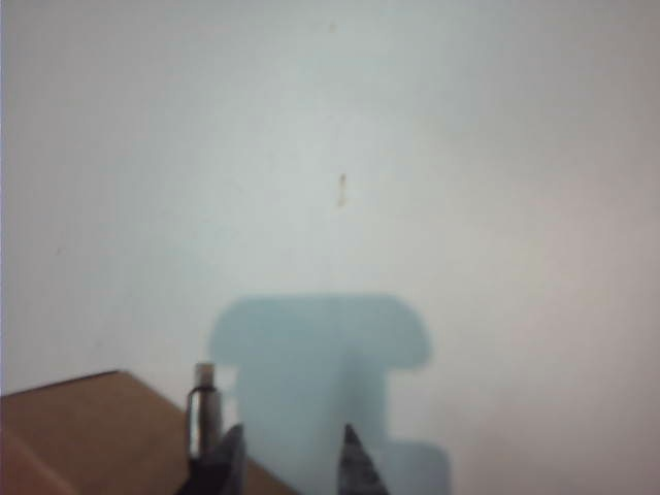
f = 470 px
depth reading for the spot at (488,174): 17.6 centimeters
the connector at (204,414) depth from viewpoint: 12.5 centimeters
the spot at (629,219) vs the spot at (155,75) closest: the spot at (629,219)
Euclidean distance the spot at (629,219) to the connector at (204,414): 15.1 centimeters
